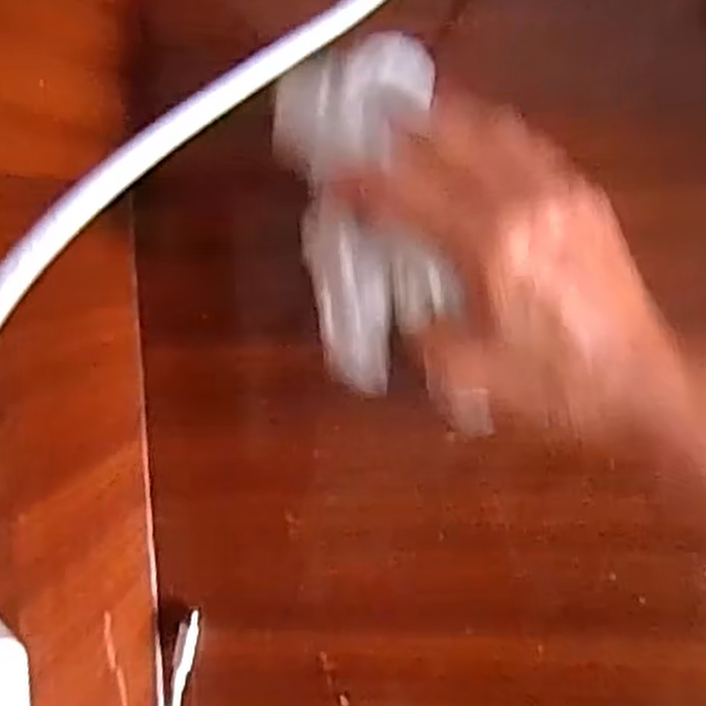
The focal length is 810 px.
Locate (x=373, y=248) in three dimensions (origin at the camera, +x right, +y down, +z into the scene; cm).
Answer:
(0.7, -3.8, 28.7)

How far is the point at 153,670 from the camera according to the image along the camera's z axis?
406 millimetres

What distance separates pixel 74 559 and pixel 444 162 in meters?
0.208

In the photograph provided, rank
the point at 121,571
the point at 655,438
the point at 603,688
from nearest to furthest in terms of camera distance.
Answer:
the point at 655,438 < the point at 121,571 < the point at 603,688

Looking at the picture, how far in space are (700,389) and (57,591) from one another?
24.1 centimetres

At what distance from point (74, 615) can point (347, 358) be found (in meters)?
0.149

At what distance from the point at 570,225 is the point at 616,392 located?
56 mm

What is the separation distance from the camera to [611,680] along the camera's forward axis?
723 mm

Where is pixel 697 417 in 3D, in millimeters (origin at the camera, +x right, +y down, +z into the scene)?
(109, 19, 259)

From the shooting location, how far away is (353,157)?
0.948ft

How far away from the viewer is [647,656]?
710 mm

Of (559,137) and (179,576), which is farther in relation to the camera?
(179,576)

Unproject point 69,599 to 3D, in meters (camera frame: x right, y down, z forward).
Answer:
(-0.108, 0.092, 0.328)

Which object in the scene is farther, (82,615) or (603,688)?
(603,688)

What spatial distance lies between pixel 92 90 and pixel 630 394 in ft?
0.689

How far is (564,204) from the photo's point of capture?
0.873ft

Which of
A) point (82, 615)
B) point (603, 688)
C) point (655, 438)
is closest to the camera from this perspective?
point (655, 438)

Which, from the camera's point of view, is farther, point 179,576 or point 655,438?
point 179,576

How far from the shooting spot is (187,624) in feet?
1.324

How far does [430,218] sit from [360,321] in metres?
0.048

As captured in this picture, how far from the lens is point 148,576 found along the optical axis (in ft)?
1.311

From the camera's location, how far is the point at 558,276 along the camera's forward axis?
0.836 feet

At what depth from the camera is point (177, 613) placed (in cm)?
40.9
